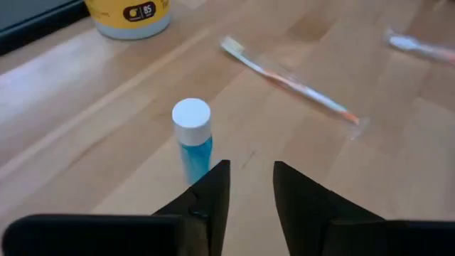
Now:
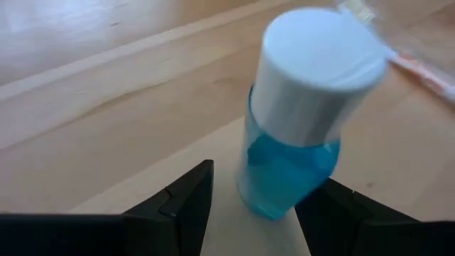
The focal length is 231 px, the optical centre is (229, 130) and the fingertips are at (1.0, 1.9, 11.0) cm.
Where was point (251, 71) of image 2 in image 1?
[171, 107]
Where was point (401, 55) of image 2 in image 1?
[263, 69]
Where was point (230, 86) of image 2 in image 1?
[161, 118]
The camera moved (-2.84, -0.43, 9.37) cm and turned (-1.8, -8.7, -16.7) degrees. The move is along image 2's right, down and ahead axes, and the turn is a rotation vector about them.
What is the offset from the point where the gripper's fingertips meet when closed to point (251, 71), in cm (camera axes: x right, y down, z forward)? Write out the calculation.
Same point in image 1: (171, 107)
Lens distortion: small
Corrected for the turn = (171, 107) rotated by (1.8, 8.7, 16.7) degrees = (216, 90)
Disparity in x = 216 - 251 = -35 px
Pixels from centre = 216 - 229 = -13 px
Depth = (focal length × move right - pixels from centre × move ahead) / disparity = (231 × (-2.84) - (-13) × 9.37) / (-35) = (-656.04 - (-121.81)) / (-35) = -534.23 / (-35) = 15.3 cm
Right of the camera = (x - centre x) × depth / focal length = (251 - 229) × 15.3 / 231 = 1.5 cm
Down from the camera = (y - centre y) × depth / focal length = (71 - 130) × 15.3 / 231 = -3.9 cm
From the fingertips = (right, down, depth) - fingertips = (1.5, -3.9, 15.3) - (1.0, 1.9, 11.0) = (0.5, -5.8, 4.3) cm
If I closed now, would that point be between the fingertips? no
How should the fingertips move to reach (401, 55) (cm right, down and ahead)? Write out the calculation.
Same point in image 1: (263, 69)
Lens distortion: small
Corrected for the turn = (263, 69) rotated by (1.8, 8.7, 16.7) degrees = (318, 77)
Disparity in x = 318 - 401 = -83 px
Pixels from centre = 318 - 229 = 89 px
Depth = (focal length × move right - pixels from centre × move ahead) / disparity = (231 × (-2.84) - 89 × 9.37) / (-83) = (-656.04 - 833.93) / (-83) = -1489.97 / (-83) = 18.0 cm
Right of the camera ≈ 13.6 cm
Down from the camera ≈ -5.9 cm
From the fingertips = (right, down, depth) - fingertips = (13.6, -5.9, 18.0) - (1.0, 1.9, 11.0) = (12.6, -7.8, 7.0) cm
If I closed now, would that point be between the fingertips? no
